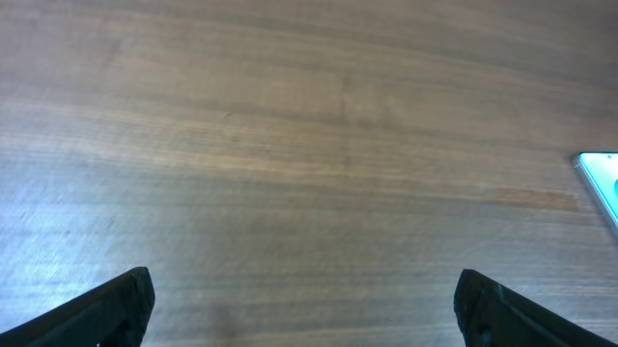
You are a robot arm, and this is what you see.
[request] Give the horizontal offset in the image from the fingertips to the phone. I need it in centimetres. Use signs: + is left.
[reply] -24.0
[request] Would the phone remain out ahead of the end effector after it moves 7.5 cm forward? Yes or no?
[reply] Yes.
